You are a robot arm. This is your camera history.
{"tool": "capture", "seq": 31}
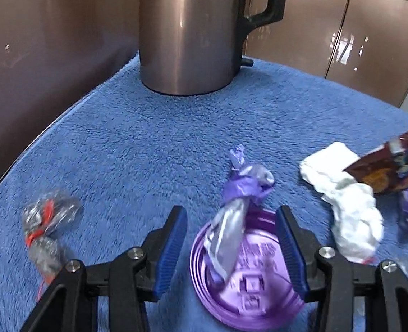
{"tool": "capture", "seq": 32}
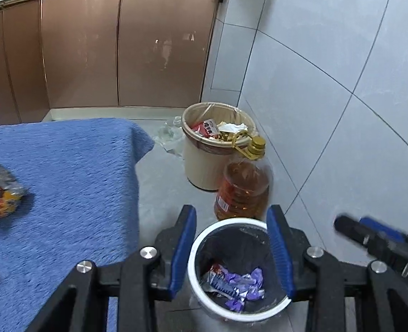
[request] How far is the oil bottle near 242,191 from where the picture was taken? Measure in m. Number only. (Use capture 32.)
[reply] 0.670
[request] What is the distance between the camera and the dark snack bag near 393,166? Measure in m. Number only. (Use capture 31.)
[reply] 0.141
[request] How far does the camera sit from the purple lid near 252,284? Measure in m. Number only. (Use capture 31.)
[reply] 0.134
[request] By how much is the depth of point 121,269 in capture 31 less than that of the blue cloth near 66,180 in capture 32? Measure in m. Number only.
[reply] 0.211
